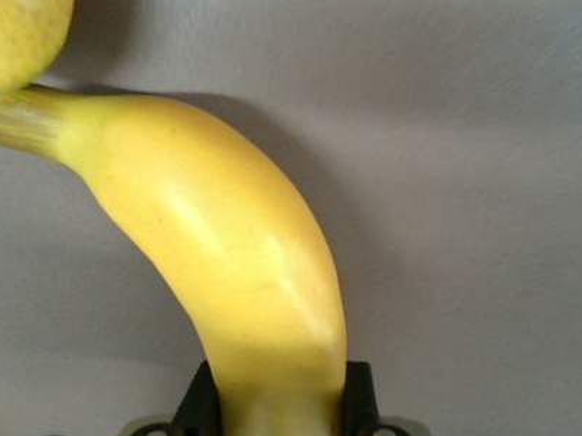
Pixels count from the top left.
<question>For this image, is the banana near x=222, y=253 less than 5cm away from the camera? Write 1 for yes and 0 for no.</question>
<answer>0</answer>
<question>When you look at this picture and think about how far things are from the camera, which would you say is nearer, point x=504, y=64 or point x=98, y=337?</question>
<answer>point x=504, y=64</answer>
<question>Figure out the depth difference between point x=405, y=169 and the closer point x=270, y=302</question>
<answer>2.7cm</answer>
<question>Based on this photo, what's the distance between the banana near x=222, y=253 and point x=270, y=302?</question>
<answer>1.6cm</answer>
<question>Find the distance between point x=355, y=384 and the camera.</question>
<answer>14.7cm</answer>
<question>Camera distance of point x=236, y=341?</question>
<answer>13.8cm</answer>
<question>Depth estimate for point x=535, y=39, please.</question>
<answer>14.5cm</answer>
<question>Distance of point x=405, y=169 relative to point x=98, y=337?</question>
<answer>11.5cm</answer>
